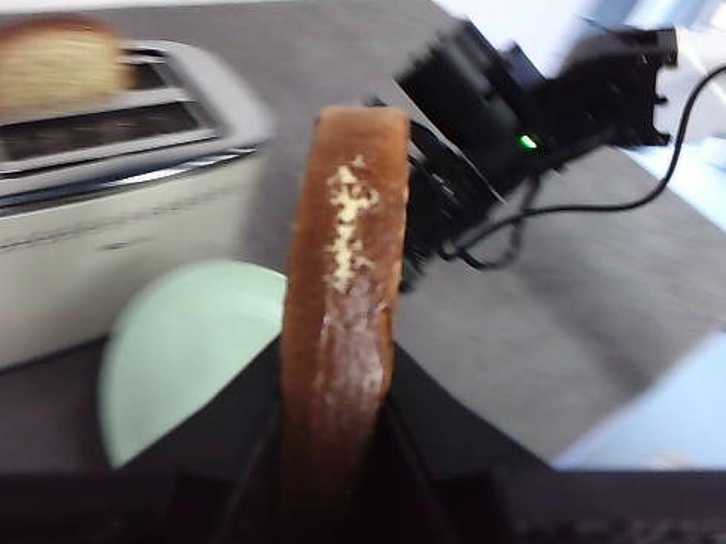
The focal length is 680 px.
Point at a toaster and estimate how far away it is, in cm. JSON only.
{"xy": [39, 221], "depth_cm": 40.0}
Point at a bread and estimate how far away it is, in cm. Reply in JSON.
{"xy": [343, 279], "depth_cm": 9.2}
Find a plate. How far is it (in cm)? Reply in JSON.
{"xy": [179, 355], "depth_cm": 48.6}
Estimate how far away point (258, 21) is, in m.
1.008
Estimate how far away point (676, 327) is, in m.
0.756
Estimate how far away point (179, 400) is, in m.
0.473
